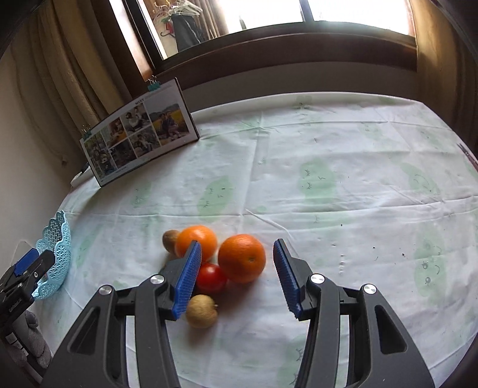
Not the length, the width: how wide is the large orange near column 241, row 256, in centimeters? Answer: ~3.6 centimeters
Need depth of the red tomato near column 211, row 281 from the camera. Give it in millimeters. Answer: ~137 millimeters
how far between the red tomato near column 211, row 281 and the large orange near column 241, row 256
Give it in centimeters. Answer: ~3.4 centimeters
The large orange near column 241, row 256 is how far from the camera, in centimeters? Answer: ~13.0 centimeters
